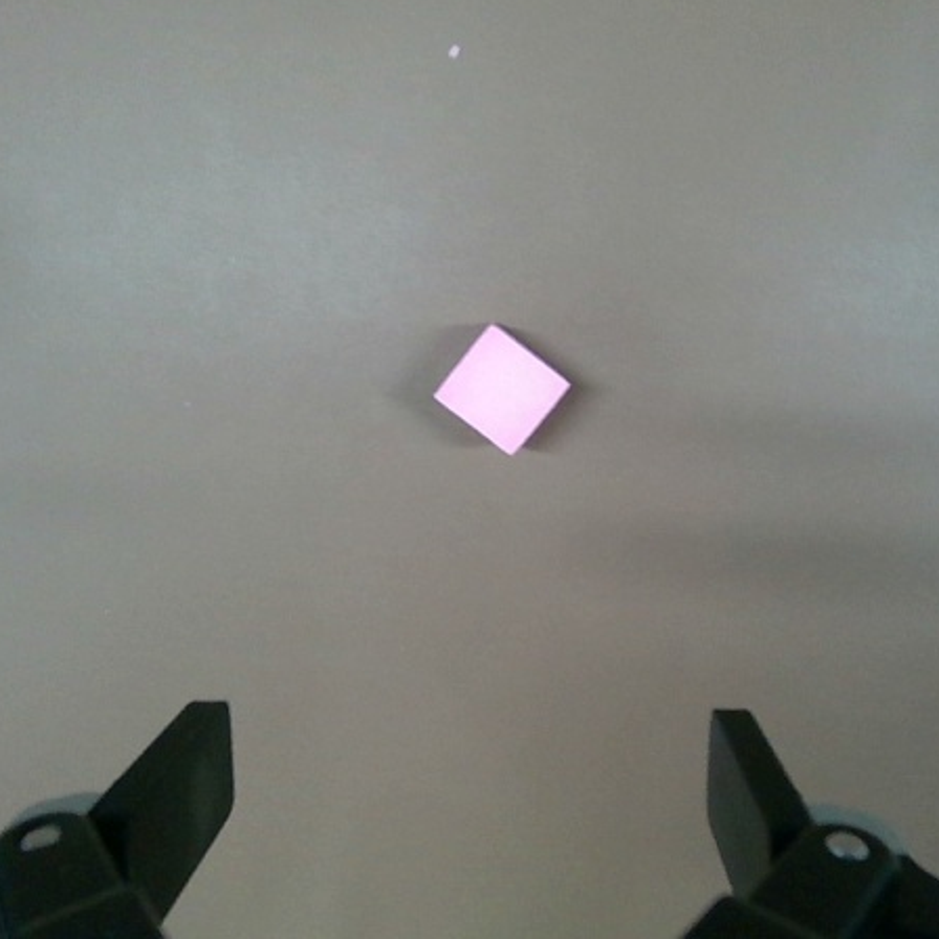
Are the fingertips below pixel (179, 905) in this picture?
no
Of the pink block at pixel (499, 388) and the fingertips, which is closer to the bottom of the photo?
the fingertips
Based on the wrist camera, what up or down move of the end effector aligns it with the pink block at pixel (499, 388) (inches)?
up 2.6
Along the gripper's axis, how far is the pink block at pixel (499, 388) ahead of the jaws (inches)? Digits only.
14.3
